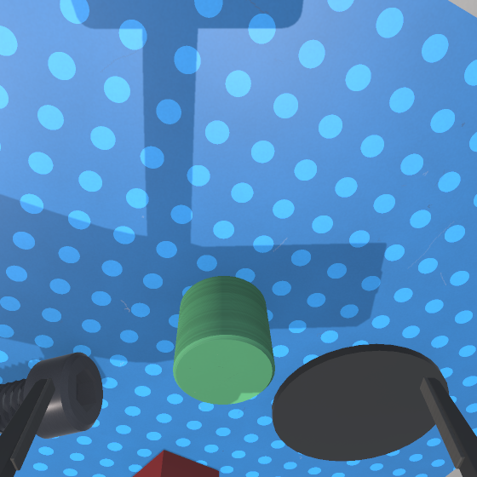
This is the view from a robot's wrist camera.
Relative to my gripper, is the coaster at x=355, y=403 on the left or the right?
Right.
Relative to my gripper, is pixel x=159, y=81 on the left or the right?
Left.
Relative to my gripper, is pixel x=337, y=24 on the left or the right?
Right.
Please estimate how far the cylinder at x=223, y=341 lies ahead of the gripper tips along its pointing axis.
Approximately 2 centimeters.
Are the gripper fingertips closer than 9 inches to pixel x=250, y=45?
Yep.
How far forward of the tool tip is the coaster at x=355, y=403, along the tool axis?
Approximately 5 centimeters.
